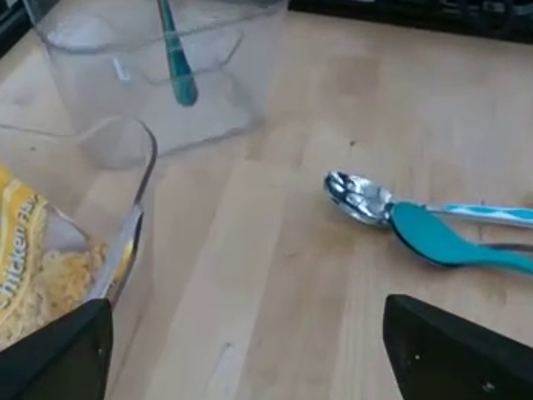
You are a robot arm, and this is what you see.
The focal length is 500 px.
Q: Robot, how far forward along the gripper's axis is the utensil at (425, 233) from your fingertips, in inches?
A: 7.5in
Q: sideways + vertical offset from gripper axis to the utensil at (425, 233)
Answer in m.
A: 0.130m right; 0.054m down
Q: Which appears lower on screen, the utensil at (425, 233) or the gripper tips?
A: the gripper tips
